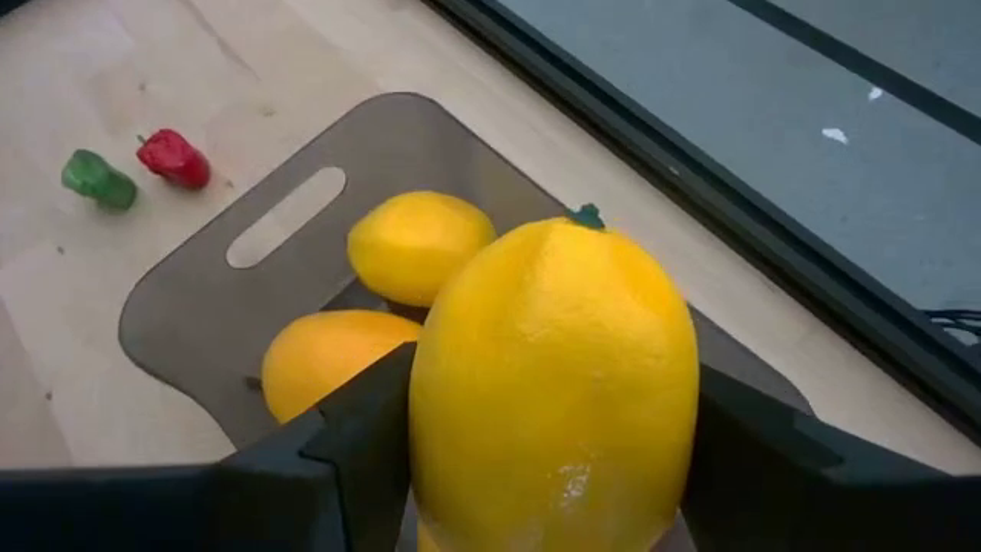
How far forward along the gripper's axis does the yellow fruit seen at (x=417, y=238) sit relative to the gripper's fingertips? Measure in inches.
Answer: 3.8
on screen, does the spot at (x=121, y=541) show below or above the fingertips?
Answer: below
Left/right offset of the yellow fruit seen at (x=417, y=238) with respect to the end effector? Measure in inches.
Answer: left by 1.6
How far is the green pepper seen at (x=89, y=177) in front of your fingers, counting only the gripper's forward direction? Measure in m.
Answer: 0.173
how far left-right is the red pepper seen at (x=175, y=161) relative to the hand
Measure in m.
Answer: left by 0.183
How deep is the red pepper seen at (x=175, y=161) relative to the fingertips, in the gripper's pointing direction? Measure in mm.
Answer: 176
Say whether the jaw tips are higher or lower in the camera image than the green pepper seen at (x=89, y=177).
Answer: lower
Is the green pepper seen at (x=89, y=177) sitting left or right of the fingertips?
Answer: left
